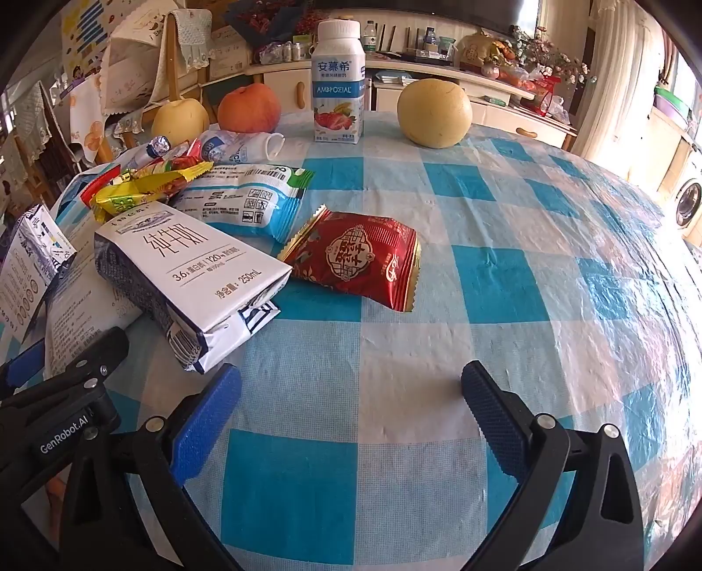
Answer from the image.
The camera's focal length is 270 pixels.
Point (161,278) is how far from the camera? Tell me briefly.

Point (161,278) sits 8.8 centimetres from the camera.

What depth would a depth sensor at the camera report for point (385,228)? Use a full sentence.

Seen from the camera, point (385,228) lies at a depth of 13.0 centimetres.

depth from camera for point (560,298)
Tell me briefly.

The depth at point (560,298) is 13.8 centimetres.

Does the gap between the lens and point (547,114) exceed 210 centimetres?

no

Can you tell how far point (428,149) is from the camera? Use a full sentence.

As far as I can tell, point (428,149) is 25.0 centimetres from the camera.

